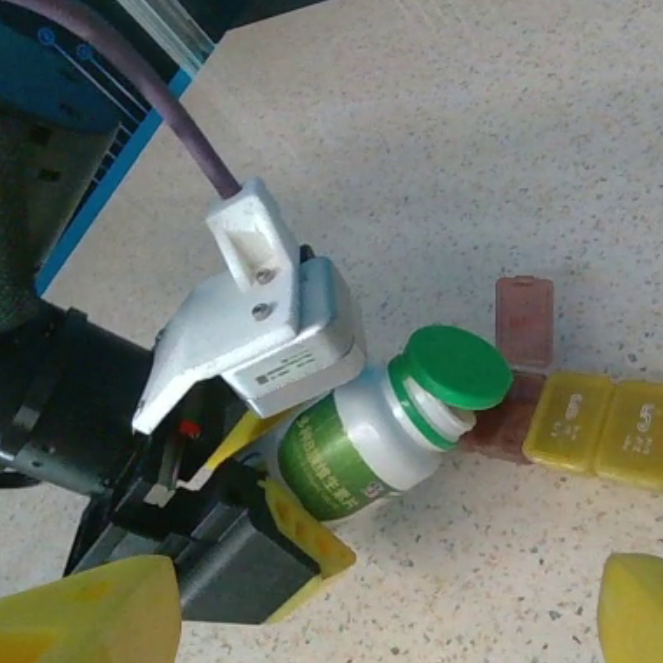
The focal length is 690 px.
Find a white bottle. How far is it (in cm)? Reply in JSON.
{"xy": [358, 444], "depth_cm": 24.0}
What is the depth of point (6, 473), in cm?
25.8
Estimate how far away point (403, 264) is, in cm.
41.6
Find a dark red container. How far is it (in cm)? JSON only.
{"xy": [498, 430], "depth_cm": 29.6}
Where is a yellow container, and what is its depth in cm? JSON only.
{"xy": [620, 430], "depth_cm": 25.8}
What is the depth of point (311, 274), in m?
0.219
